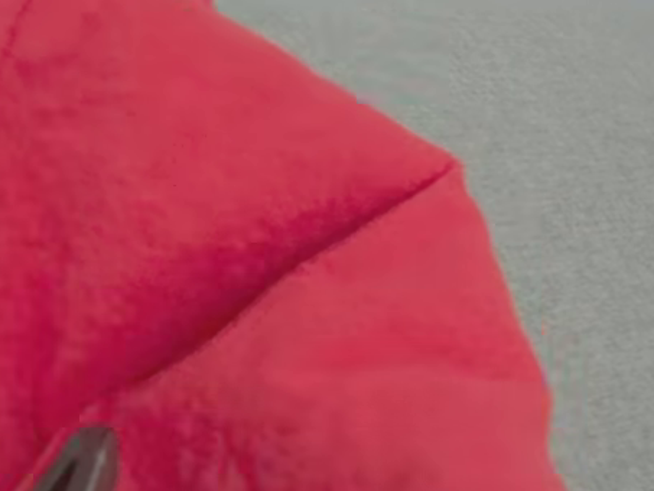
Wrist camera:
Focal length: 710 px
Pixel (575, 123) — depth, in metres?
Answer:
0.285
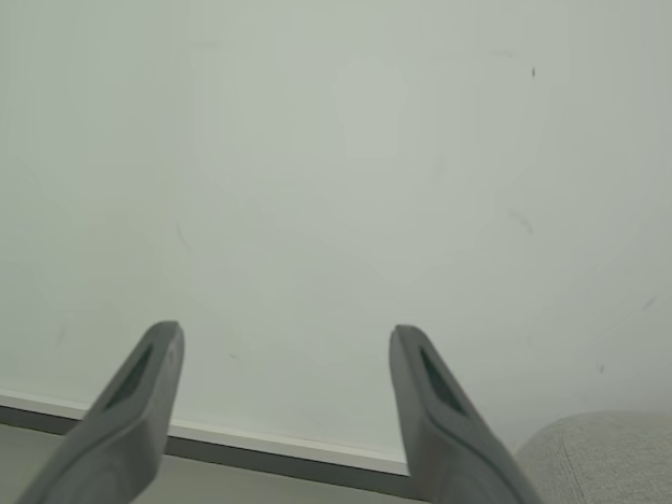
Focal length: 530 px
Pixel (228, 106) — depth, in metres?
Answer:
0.597
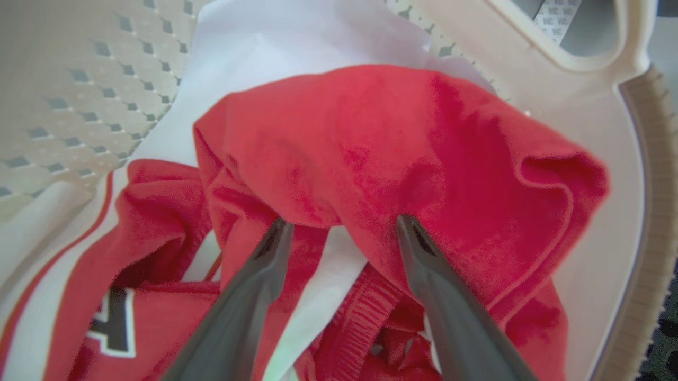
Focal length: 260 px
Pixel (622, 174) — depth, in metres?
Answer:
0.108
